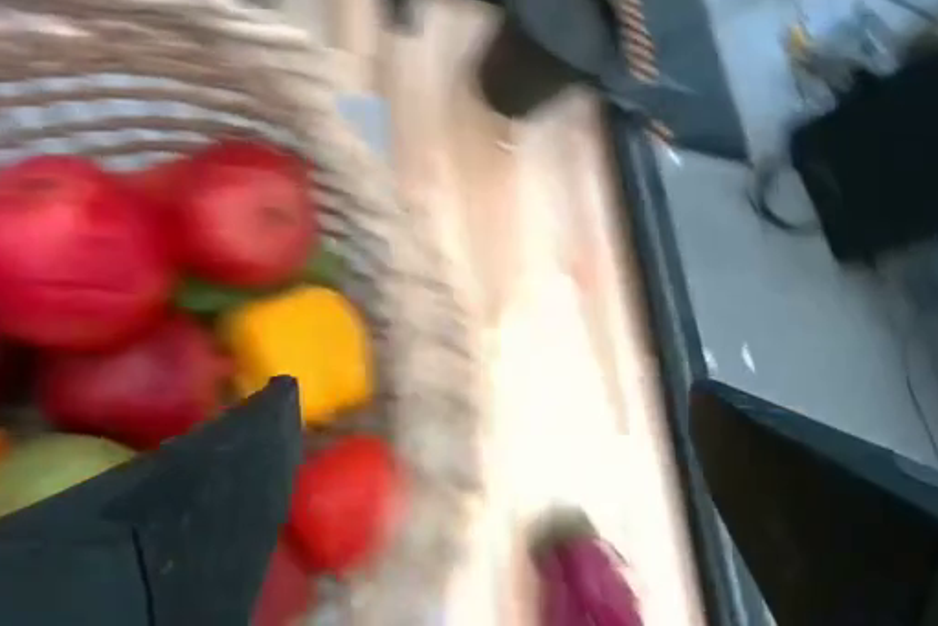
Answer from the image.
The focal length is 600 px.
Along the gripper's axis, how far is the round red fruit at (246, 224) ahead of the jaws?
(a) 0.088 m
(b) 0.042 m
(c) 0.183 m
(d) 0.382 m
(c)

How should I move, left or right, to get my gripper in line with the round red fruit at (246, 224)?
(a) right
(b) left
(b)

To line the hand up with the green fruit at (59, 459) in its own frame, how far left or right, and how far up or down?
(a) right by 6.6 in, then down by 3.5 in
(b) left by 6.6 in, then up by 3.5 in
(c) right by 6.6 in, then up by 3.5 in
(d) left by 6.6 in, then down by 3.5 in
(d)

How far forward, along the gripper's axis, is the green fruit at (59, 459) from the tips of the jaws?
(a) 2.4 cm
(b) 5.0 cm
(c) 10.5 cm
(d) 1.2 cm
(c)

